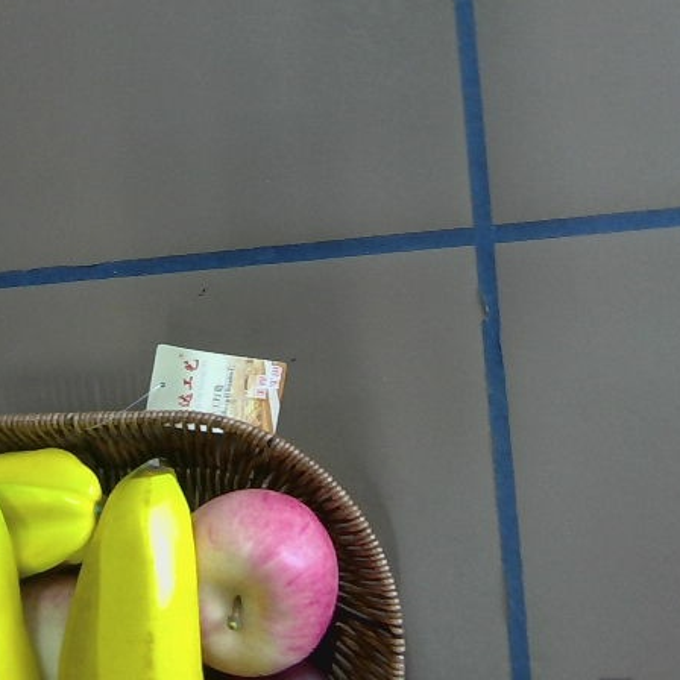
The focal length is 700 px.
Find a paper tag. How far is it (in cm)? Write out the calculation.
Location: (239, 387)
Endpoints: (153, 374), (280, 398)
Size in the image = sqrt((280 - 153)**2 + (398 - 374)**2) = 129 px
True size ~ 7.1 cm
Distance = focal length * true size / size in the image = 700 * 7.1 / 129 = 38.5 cm
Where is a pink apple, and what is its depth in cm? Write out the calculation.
Location: (266, 551)
Endpoints: (199, 586), (337, 576)
Size in the image = sqrt((337 - 199)**2 + (586 - 576)**2) = 138 px
True size ~ 6.4 cm
Distance = focal length * true size / size in the image = 700 * 6.4 / 138 = 32.5 cm
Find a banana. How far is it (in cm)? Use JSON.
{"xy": [134, 612], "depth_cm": 28.7}
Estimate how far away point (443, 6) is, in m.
0.388
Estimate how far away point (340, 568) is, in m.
0.366
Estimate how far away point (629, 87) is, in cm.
37.2
